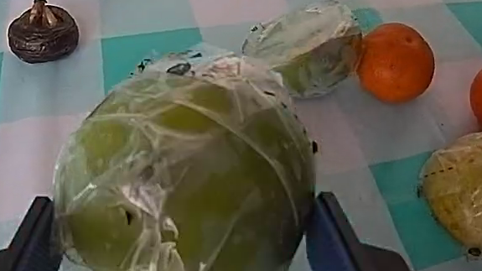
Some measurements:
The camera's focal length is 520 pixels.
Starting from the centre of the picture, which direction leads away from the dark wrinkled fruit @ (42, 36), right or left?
Right
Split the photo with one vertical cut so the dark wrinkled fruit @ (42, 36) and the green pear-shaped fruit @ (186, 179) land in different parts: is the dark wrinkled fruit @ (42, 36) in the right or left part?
Left
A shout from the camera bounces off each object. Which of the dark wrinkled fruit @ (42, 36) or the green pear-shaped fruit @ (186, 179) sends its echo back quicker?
The green pear-shaped fruit
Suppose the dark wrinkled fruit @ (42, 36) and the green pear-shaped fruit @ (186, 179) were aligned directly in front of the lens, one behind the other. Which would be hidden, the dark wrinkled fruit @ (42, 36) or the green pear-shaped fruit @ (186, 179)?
The dark wrinkled fruit
